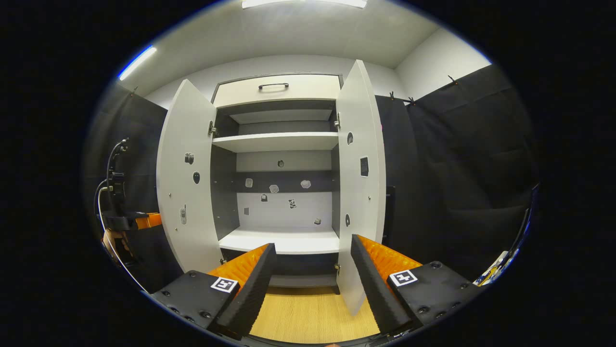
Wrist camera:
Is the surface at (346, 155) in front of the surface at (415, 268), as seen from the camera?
no

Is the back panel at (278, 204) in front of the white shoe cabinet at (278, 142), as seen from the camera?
no

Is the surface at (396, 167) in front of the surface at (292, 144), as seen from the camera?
no

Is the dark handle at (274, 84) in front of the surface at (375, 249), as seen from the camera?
no

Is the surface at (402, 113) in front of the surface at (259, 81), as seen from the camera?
no

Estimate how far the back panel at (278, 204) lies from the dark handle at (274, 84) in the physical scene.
65.4cm

